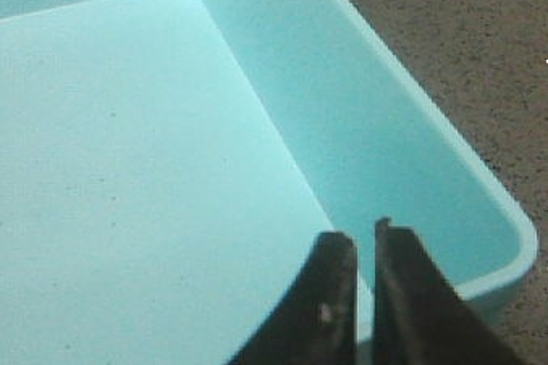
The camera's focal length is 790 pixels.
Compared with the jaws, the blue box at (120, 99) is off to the left.
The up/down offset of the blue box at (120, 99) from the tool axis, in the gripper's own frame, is 0.06 metres down.
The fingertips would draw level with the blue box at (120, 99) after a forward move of 0.25 metres.
